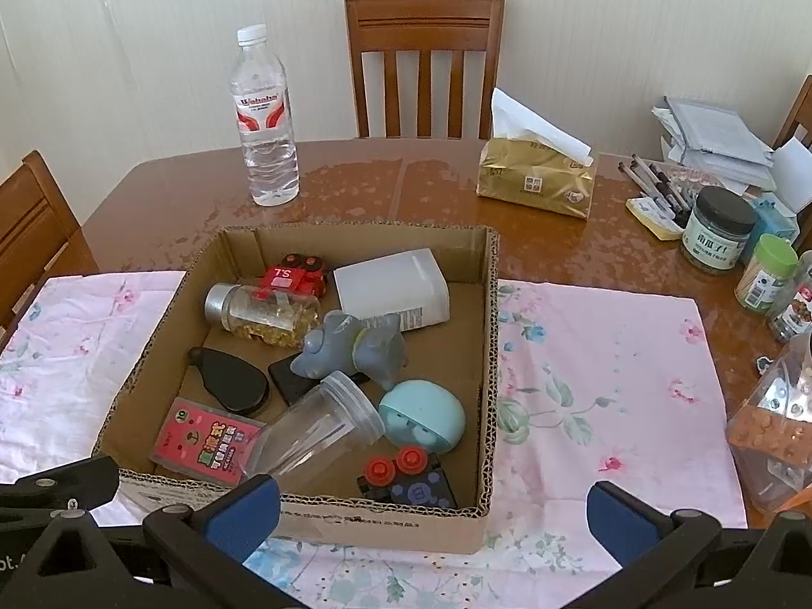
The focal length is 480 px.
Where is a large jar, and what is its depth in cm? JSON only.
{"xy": [271, 315], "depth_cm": 35.0}
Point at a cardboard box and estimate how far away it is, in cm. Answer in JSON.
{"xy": [456, 352], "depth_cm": 37.2}
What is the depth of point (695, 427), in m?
0.342
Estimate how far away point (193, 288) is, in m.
0.358
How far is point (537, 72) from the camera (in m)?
1.054
